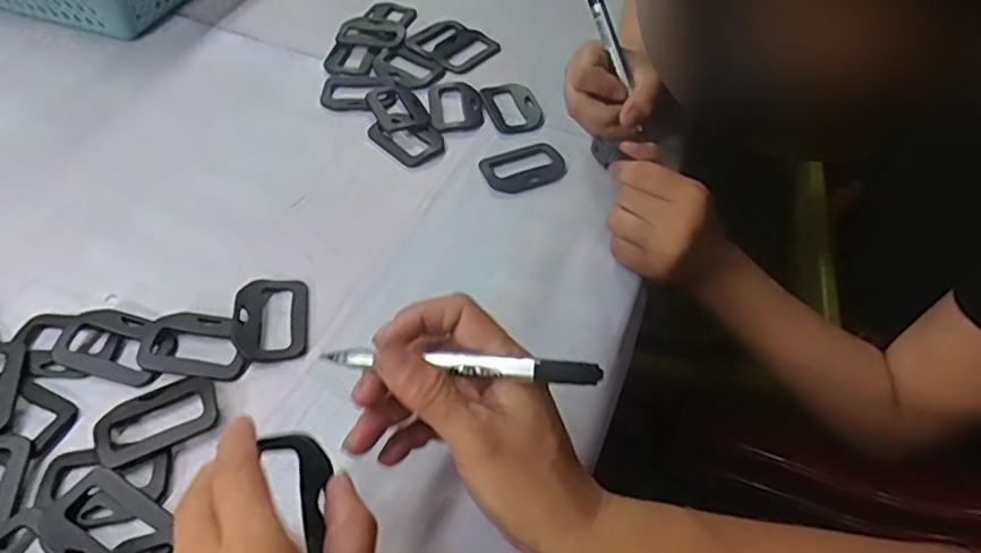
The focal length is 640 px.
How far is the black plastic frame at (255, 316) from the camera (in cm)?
39.1
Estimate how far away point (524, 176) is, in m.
0.478
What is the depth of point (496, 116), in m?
0.524
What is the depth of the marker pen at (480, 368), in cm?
27.6
